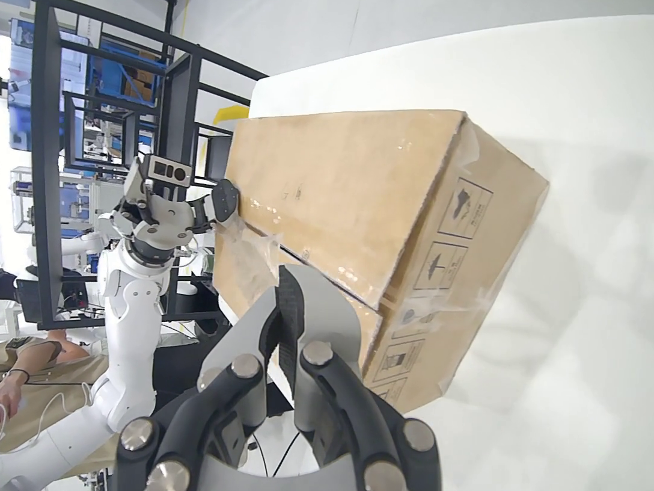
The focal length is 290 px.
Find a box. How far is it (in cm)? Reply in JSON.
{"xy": [415, 211], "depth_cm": 17.5}
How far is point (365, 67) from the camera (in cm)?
39.7
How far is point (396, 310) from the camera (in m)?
0.200
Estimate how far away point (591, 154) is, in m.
0.210
